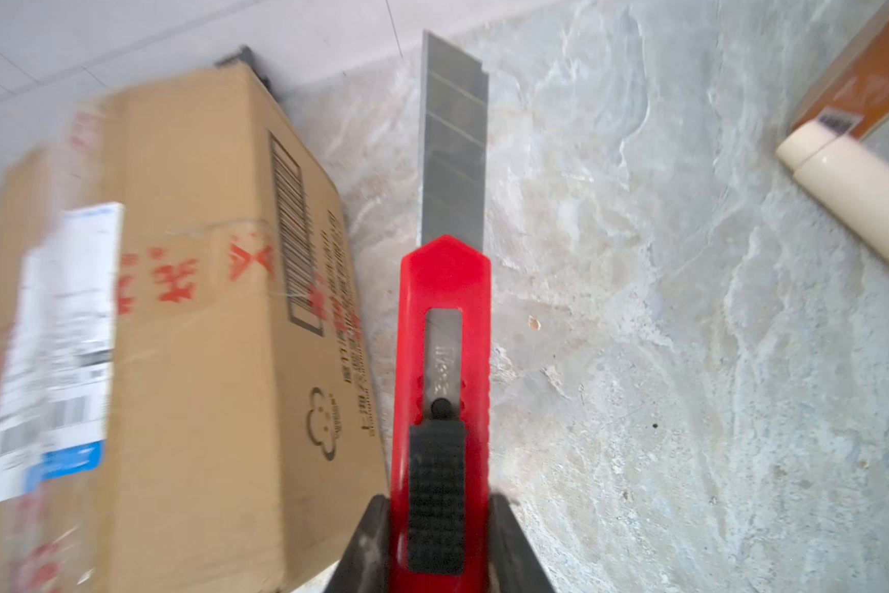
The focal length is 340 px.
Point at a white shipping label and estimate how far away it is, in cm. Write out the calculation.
Position in the image: (45, 440)
Edge pixels: (37, 483), (88, 207)
Span in the image = √((88 - 37)² + (483 - 207)²) = 281 px
Physical span ≈ 13.1 cm
Distance from the camera = focal length · physical span / span in the image = 340 · 13.1 / 281 = 15.9 cm
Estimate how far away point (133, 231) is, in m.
0.183
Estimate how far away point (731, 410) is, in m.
0.223
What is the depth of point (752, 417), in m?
0.220
